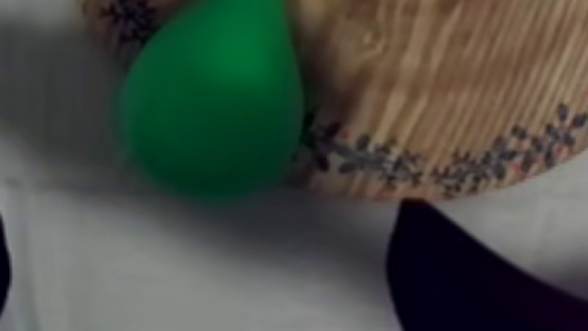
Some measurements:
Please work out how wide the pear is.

6.1 centimeters

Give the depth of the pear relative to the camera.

18.8 centimeters

